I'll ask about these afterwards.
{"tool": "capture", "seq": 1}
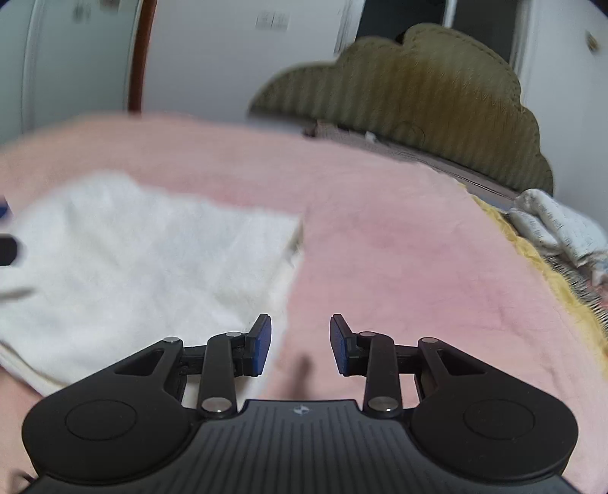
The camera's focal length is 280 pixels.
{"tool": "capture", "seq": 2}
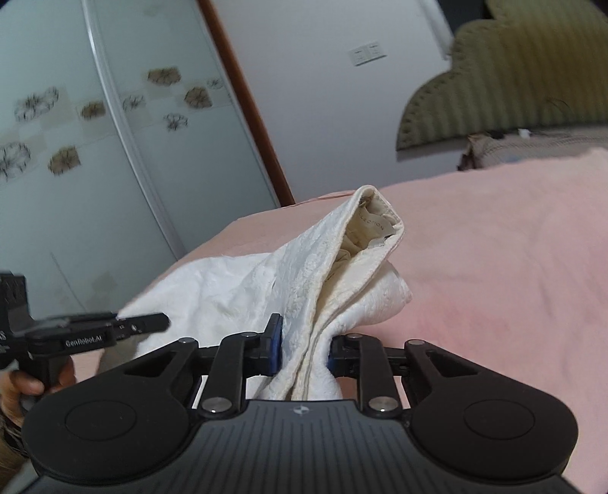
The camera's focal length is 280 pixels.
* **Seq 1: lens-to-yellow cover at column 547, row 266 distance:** 481 millimeters
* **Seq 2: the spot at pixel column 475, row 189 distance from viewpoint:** 485 millimeters
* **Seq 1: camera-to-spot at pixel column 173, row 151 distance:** 506 millimeters
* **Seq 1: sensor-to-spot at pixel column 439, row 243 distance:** 401 millimeters
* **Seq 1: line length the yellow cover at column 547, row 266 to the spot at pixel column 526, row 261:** 127 millimeters
